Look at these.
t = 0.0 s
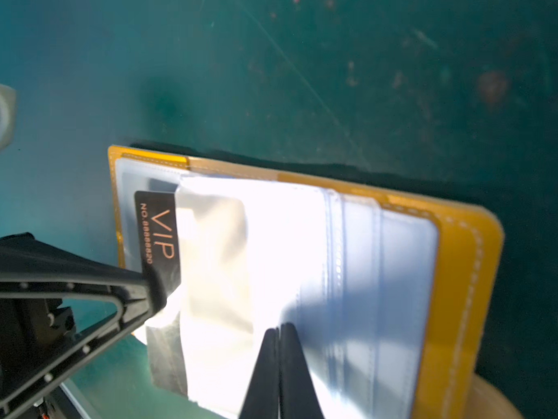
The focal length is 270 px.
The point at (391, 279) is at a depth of 7.5cm.
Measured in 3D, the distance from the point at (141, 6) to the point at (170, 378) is 15.8cm.
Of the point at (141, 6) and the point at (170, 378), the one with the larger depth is the point at (170, 378).
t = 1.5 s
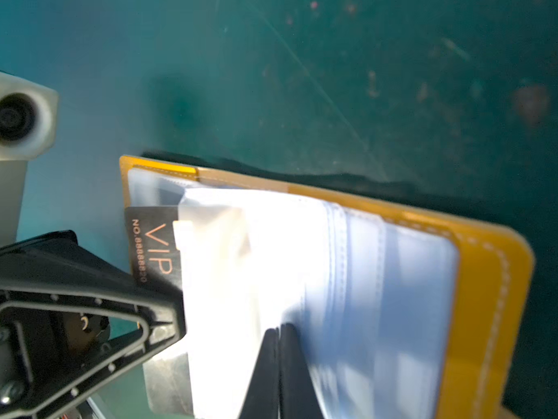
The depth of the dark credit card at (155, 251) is 10.5cm.
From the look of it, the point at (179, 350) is 11.8cm from the camera.
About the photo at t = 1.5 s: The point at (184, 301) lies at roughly 10.9cm from the camera.
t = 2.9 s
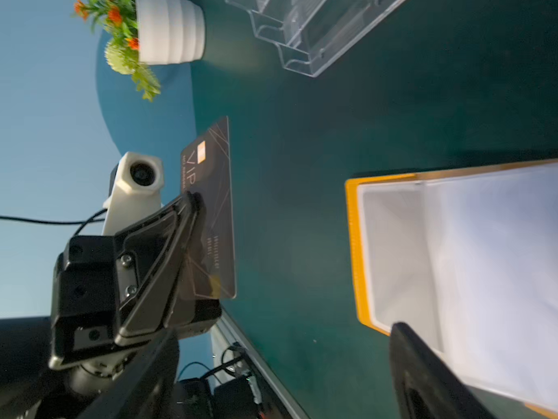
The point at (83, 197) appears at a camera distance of 59.6cm.
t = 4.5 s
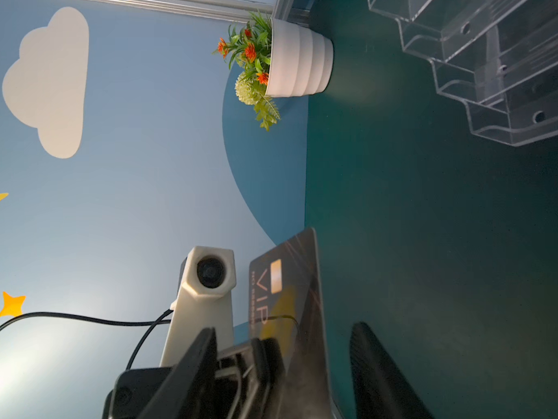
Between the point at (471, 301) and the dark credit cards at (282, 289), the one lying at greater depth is the point at (471, 301).
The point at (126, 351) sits 64.7cm from the camera.
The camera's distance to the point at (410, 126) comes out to 28.0cm.
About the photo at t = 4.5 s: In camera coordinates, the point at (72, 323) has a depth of 62.1cm.
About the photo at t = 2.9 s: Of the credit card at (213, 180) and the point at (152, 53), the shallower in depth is the credit card at (213, 180).
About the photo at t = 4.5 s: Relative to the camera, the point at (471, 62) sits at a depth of 16.7cm.
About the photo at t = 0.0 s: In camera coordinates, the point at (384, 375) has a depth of 8.4cm.
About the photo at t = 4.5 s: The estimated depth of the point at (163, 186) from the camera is 63.5cm.
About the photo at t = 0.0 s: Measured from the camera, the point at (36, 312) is 11.5cm away.
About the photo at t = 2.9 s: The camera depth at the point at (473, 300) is 14.6cm.
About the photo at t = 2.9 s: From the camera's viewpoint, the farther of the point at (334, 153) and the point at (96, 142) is the point at (96, 142).
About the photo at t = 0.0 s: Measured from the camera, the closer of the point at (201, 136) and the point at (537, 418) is the point at (537, 418).
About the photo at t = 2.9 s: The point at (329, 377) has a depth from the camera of 29.0cm.
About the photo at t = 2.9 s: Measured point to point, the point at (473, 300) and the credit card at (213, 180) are 14.4cm apart.
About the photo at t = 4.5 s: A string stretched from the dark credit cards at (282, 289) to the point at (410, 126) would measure 24.7cm.
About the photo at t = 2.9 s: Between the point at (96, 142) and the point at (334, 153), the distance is 59.2cm.
